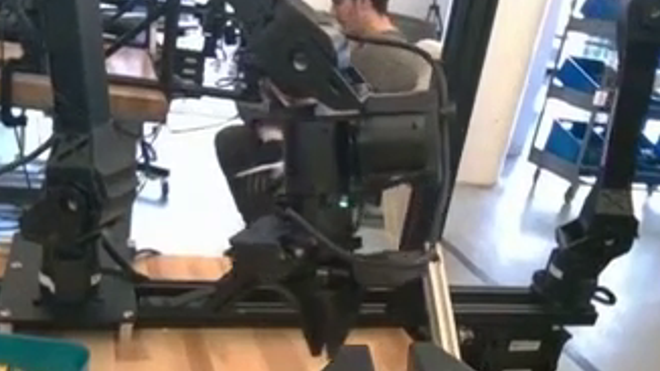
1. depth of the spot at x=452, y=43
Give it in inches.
approximately 26.5 in
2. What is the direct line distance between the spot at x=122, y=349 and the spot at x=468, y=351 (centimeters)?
approximately 41.4 cm
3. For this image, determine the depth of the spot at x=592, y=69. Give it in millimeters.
approximately 4572 mm
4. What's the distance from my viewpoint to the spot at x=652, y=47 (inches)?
approximately 27.4 in
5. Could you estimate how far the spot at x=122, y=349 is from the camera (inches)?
approximately 23.9 in
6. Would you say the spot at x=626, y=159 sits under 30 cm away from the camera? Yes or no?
no
